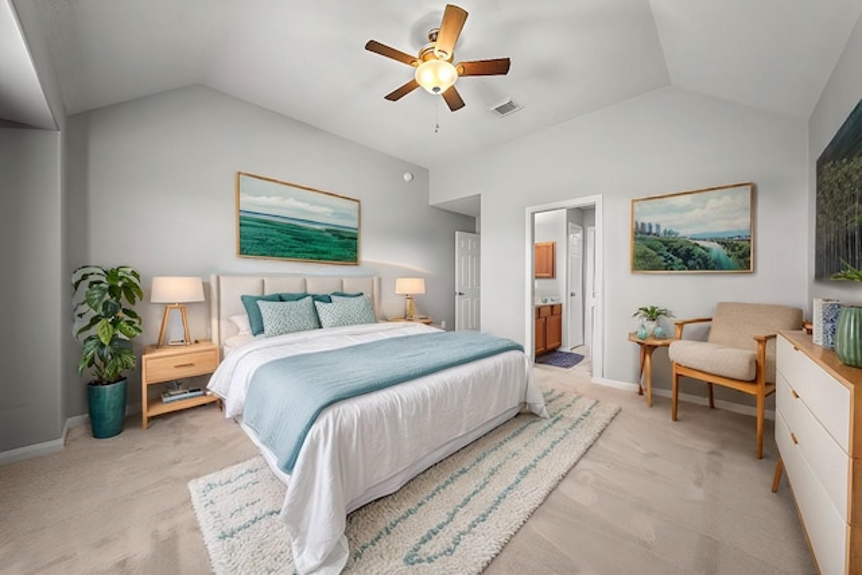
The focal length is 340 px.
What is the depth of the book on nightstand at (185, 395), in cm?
288.7
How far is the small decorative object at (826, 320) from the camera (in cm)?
147.7
